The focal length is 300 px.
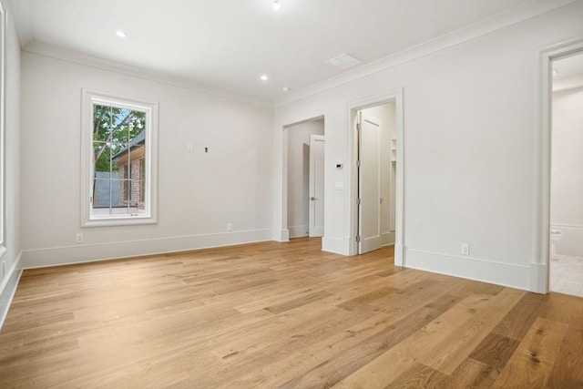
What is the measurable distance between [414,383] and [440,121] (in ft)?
10.0

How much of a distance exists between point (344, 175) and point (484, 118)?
2.05 meters

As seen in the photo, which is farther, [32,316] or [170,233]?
[170,233]

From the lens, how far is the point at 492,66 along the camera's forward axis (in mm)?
3232

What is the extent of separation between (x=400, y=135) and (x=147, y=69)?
3.87 meters

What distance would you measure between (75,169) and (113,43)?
1.75 m

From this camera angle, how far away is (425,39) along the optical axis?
362 cm

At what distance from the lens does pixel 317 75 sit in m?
4.77

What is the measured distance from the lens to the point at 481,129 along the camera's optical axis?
3.30 metres

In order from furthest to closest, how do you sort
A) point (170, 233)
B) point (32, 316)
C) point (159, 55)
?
point (170, 233), point (159, 55), point (32, 316)

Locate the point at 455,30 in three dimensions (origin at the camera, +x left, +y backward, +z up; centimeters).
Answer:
(-187, -341, 188)

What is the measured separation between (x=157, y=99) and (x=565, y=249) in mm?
6842

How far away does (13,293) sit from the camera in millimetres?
2764

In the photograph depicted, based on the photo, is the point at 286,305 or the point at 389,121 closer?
the point at 286,305

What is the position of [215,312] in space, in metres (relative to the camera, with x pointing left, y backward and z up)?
(0.62, -2.42, -0.96)

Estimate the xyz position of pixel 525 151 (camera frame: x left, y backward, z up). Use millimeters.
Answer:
(-2353, -3000, 431)

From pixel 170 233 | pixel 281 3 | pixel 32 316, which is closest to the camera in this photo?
pixel 32 316

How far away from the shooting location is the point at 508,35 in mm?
3119

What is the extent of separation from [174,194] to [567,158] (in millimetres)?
6365

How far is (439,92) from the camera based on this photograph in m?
3.66

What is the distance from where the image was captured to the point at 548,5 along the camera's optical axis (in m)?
2.85

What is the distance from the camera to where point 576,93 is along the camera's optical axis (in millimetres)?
4684

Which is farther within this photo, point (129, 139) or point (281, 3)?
point (129, 139)
